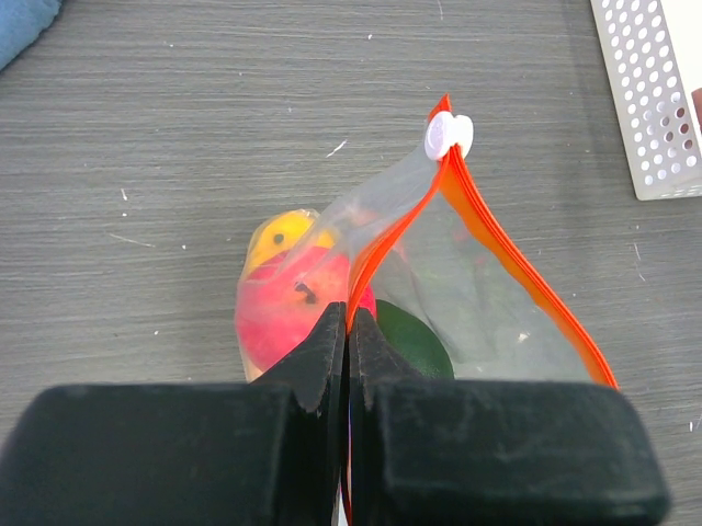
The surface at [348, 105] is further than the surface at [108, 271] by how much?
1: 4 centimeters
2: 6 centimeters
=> 2
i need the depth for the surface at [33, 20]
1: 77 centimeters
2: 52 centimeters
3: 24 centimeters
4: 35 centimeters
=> 4
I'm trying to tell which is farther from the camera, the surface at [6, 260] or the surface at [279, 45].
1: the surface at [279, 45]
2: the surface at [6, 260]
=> 1
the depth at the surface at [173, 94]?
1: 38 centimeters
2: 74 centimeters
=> 1
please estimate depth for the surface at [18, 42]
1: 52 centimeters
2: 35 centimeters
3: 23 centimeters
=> 2
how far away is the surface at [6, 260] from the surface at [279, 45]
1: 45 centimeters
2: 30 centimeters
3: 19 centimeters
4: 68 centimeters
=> 2
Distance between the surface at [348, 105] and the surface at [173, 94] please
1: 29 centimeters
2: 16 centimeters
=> 2
